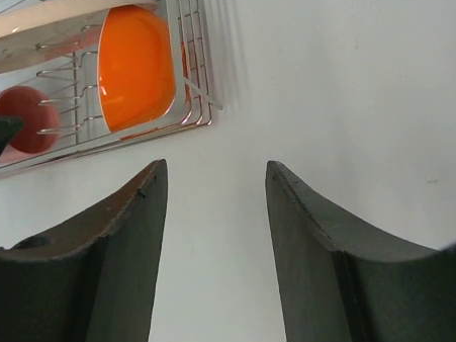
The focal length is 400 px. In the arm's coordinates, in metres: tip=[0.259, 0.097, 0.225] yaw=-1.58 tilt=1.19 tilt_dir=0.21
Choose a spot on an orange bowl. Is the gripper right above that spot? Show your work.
Orange bowl: at (137, 86)
Going straight down, the gripper lands at: (339, 197)
Offset right in the image ≈ -0.112 m
Offset up in the image ≈ 0.077 m
Image right, in the arm's axes = (cos(yaw), sin(yaw)) = (cos(-1.58), sin(-1.58)) = (-0.009, -1.000)
Image up, in the arm's axes = (-sin(yaw), cos(yaw)) = (1.000, -0.009)
Move = offset right × image right + offset up × image up = -0.112 × (-0.009, -1.000) + 0.077 × (1.000, -0.009) = (0.078, 0.111) m
Target = tip + move = (0.259, 0.097) + (0.078, 0.111) = (0.337, 0.208) m
Distance to move = √(0.078² + 0.111²) = 0.136 m
Lined up (within 0.02 m)? 0.136 ≥ 0.02, so no
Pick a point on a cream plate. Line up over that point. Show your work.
Cream plate: at (26, 36)
Going straight down, the gripper lands at: (339, 197)
Offset right in the image ≈ -0.167 m
Offset up in the image ≈ 0.107 m
Image right, in the arm's axes = (cos(yaw), sin(yaw)) = (cos(-1.58), sin(-1.58)) = (-0.009, -1.000)
Image up, in the arm's axes = (-sin(yaw), cos(yaw)) = (1.000, -0.009)
Move = offset right × image right + offset up × image up = -0.167 × (-0.009, -1.000) + 0.107 × (1.000, -0.009) = (0.109, 0.166) m
Target = tip + move = (0.259, 0.097) + (0.109, 0.166) = (0.368, 0.263) m
Distance to move = √(0.109² + 0.166²) = 0.199 m
Lined up before moving (within 0.02 m)? 0.199 ≥ 0.02, so no
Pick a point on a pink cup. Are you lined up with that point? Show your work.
Pink cup: at (19, 101)
Going straight down, the gripper lands at: (339, 197)
Offset right in the image ≈ -0.306 m
Offset up in the image ≈ 0.105 m
Image right, in the arm's axes = (cos(yaw), sin(yaw)) = (cos(-1.58), sin(-1.58)) = (-0.009, -1.000)
Image up, in the arm's axes = (-sin(yaw), cos(yaw)) = (1.000, -0.009)
Move = offset right × image right + offset up × image up = -0.306 × (-0.009, -1.000) + 0.105 × (1.000, -0.009) = (0.108, 0.305) m
Target = tip + move = (0.259, 0.097) + (0.108, 0.305) = (0.367, 0.402) m
Distance to move = √(0.108² + 0.305²) = 0.324 m
Lined up (within 0.02 m)? 0.324 ≥ 0.02, so no
